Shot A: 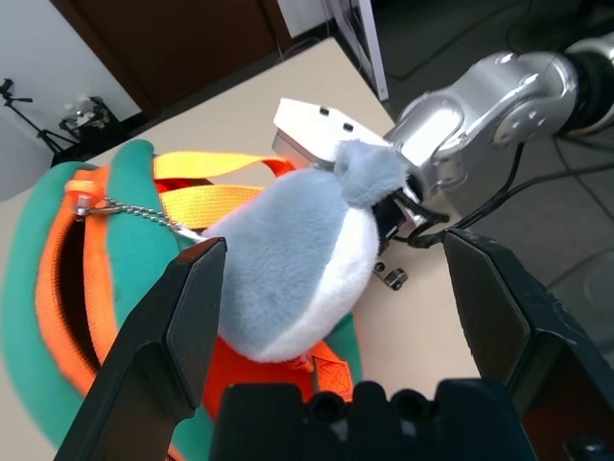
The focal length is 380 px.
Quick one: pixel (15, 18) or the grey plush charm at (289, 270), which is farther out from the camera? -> pixel (15, 18)
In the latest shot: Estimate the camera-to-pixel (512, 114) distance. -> around 0.239 m
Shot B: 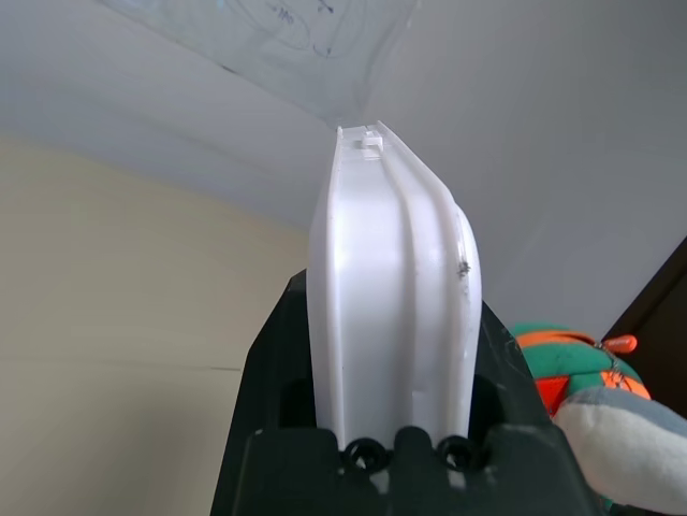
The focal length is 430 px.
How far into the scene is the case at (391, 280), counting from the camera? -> around 0.070 m
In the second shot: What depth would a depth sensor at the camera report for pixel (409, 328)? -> around 0.070 m
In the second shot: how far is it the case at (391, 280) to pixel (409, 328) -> around 0.008 m
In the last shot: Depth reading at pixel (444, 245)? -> around 0.070 m
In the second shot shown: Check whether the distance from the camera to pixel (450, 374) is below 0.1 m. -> yes
